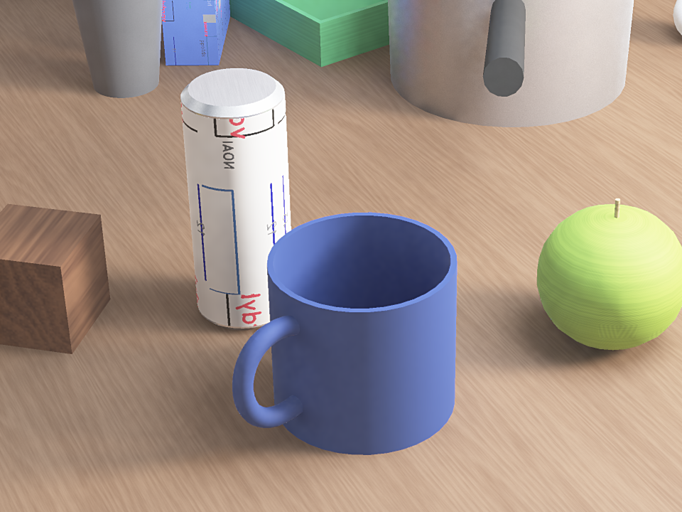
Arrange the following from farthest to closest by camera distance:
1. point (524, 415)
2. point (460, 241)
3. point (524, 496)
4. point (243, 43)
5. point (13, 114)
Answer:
point (243, 43) > point (13, 114) > point (460, 241) > point (524, 415) > point (524, 496)

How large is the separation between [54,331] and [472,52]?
351 mm

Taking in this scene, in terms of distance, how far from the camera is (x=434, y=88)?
3.546 ft

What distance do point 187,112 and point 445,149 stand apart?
0.899 ft

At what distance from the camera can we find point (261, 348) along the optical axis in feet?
2.44

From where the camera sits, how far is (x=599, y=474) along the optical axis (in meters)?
0.77

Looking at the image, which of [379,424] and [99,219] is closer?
[379,424]

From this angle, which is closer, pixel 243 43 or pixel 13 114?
pixel 13 114

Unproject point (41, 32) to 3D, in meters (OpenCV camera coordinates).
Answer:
(-0.226, -0.169, 1.225)

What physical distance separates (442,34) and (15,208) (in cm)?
32.0

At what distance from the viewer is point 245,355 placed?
743mm

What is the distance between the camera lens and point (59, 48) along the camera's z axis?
1199 millimetres

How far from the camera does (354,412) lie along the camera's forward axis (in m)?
0.77

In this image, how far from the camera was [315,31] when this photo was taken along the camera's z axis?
3.778 ft

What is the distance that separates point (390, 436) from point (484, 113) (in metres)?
0.35

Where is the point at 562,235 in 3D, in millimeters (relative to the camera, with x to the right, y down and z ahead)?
(113, -11, 832)

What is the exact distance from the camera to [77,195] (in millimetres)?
1008
